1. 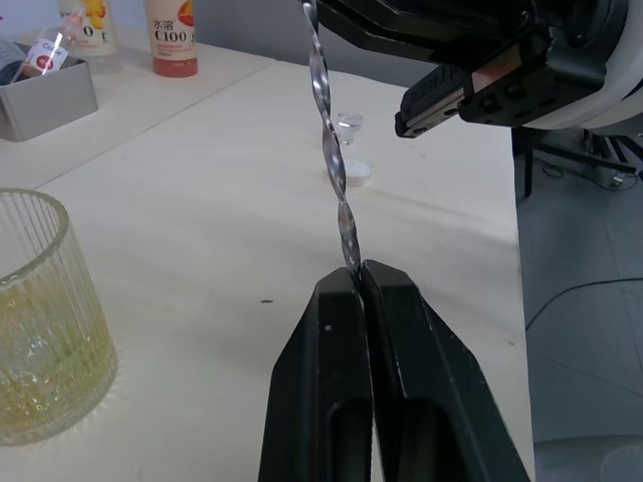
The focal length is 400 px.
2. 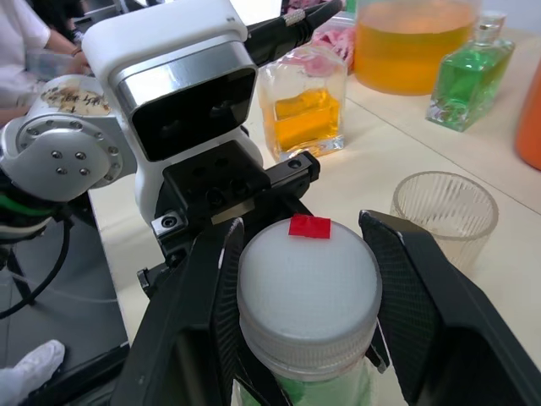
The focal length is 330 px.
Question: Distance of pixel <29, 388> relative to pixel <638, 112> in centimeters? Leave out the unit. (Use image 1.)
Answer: 27.7

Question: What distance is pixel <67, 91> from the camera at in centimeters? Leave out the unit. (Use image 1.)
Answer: 41.1

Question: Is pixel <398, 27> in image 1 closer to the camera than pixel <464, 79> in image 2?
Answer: yes

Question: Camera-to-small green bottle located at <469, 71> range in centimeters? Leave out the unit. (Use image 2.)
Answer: 39.6

